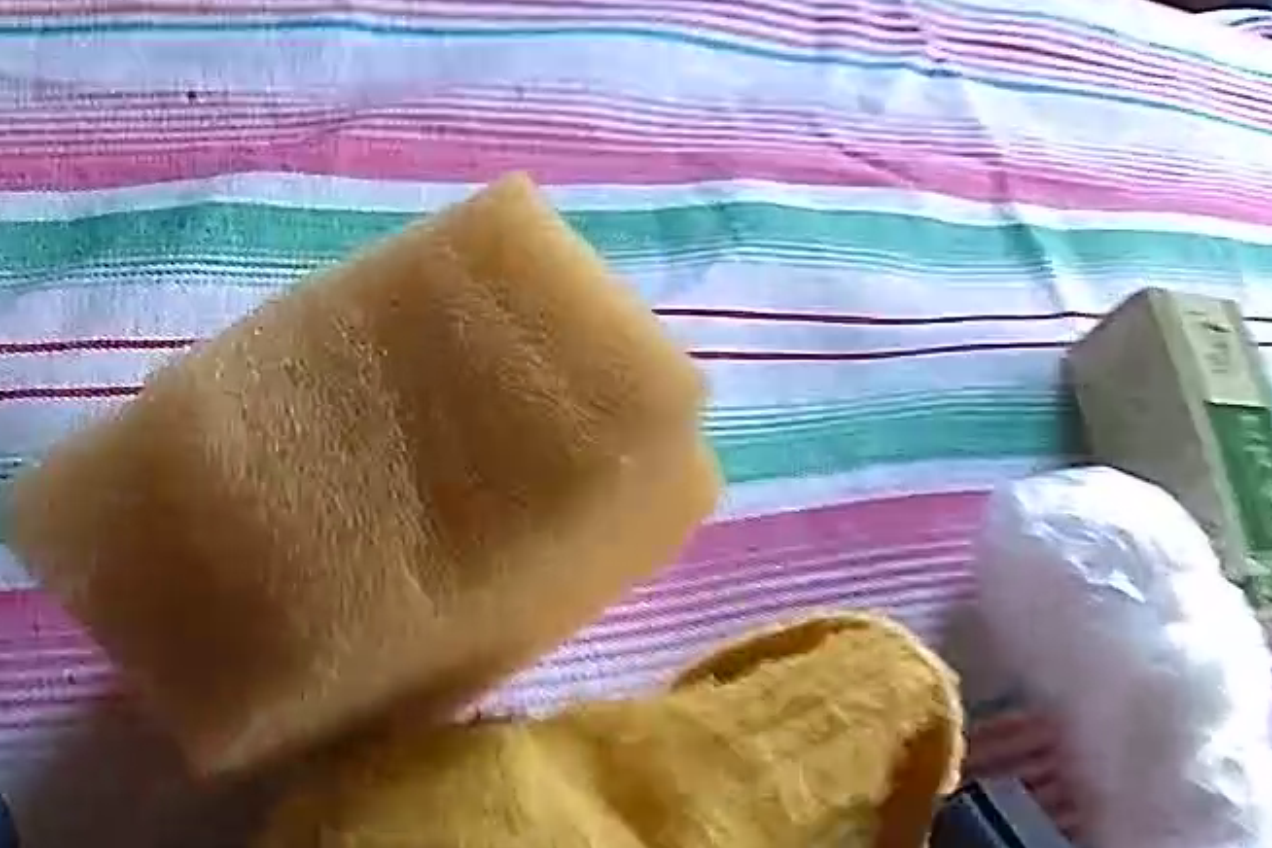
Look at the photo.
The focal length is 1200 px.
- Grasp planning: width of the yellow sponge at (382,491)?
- A gripper closing on the yellow sponge at (382,491) needs an opening of about 43 mm.
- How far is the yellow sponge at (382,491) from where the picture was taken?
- The range from the camera to the yellow sponge at (382,491) is 109 mm.
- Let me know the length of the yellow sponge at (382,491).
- The true length of the yellow sponge at (382,491), not its pixel size, is 61 mm.
